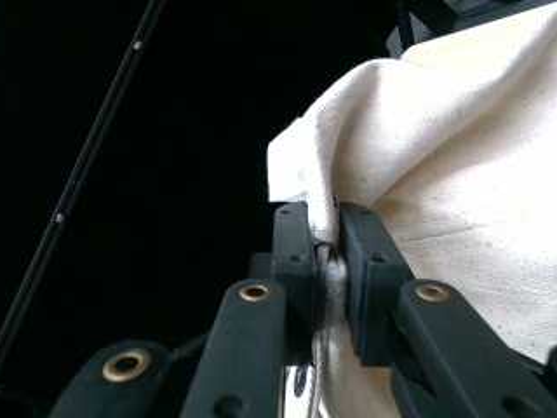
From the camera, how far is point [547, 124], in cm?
15.8 centimetres
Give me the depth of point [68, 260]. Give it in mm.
1054 millimetres
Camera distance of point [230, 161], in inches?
48.1 inches
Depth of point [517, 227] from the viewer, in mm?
162 millimetres
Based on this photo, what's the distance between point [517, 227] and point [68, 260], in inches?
44.5 inches
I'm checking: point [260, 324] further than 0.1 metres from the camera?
No
